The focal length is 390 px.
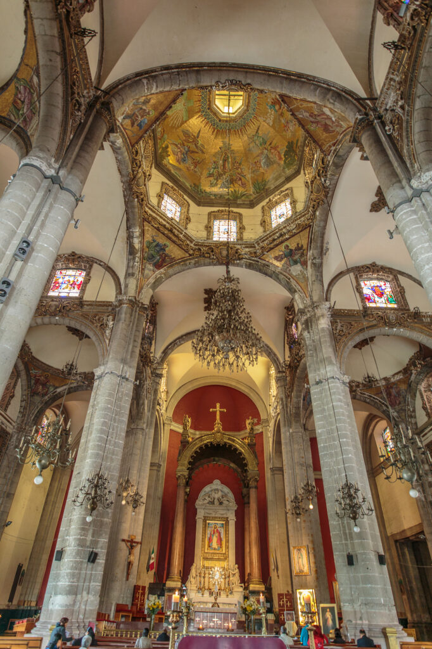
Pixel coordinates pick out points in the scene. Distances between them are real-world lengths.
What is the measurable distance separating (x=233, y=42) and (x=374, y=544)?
43.0ft

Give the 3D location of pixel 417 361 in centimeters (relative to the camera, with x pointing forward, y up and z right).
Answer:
(1544, -148, 807)

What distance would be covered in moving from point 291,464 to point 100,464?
9.09m

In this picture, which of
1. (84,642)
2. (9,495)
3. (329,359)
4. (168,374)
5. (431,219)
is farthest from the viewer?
(168,374)

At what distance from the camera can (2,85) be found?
8.18m

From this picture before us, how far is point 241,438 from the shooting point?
76.8ft

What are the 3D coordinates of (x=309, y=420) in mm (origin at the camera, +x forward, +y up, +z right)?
(18500, -4602, 4480)

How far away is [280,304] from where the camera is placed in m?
17.9

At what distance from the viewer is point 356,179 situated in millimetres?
12719

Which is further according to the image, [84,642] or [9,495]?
[9,495]

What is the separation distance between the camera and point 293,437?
16719mm

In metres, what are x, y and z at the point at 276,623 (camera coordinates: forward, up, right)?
(15.09, -11.71, 2.37)

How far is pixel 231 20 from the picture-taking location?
995cm

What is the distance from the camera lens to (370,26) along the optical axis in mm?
9148

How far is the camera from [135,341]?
42.2 feet

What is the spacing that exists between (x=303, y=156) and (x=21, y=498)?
740 inches

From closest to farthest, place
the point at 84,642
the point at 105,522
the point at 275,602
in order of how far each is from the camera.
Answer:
the point at 84,642
the point at 105,522
the point at 275,602

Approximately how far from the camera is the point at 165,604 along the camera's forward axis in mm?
16344

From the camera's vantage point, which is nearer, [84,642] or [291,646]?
[84,642]

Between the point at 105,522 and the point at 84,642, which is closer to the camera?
the point at 84,642

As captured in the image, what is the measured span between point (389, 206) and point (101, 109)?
6.84 m

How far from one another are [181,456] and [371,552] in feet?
45.5

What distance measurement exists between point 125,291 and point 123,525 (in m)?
8.48
